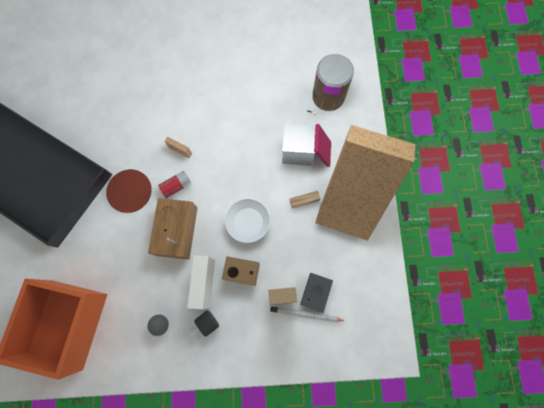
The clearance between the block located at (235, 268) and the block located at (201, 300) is 0.9 inches.
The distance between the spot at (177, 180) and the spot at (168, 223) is 3.7 inches.
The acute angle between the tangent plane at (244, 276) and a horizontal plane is 0°.
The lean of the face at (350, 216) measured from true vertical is 28°.
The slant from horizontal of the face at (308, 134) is 0°.
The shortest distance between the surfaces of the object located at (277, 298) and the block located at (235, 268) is 1.2 inches.
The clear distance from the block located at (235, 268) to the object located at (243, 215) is 1.3 inches.
